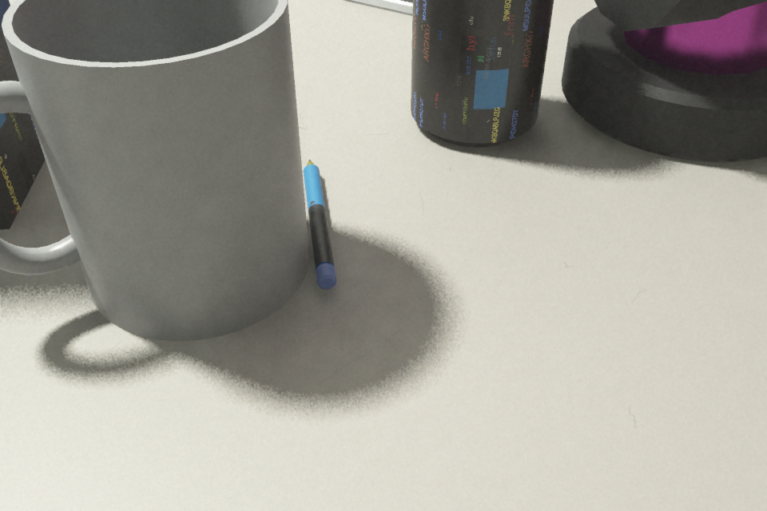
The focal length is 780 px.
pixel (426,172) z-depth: 380 mm
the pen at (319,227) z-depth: 334 mm
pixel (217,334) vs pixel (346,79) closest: Pixel (217,334)
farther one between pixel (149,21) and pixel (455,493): Pixel (149,21)
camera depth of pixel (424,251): 334 mm
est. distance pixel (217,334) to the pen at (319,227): 67 mm
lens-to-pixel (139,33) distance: 304 mm
